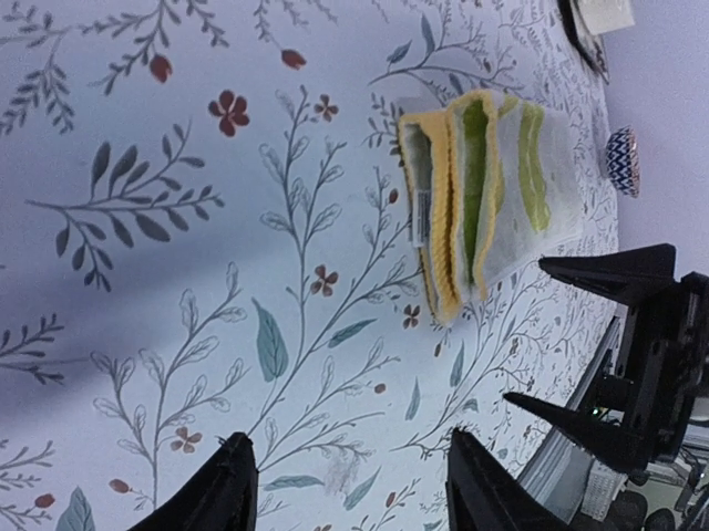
The actual distance between the folded towel @ (487, 187) and the spot at pixel (54, 361) is close to 0.211 metres.
The actual distance between the spot at pixel (650, 52) and the spot at pixel (431, 229) is close to 0.700 metres.
The actual distance between the spot at pixel (358, 159) and the spot at pixel (129, 435) is close to 0.149 metres.
The actual distance between the spot at pixel (379, 496) and the spot at pixel (543, 341) is close to 0.237 metres.
The distance from the camera to the folded towel @ (487, 187) is 0.195 metres.
The spot at pixel (54, 361) is at a depth of 0.092 metres.
The spot at pixel (650, 52) sits 0.475 metres from the camera.
From the camera's viewpoint, the farther of the spot at pixel (543, 341) and the spot at pixel (129, 435) is the spot at pixel (543, 341).
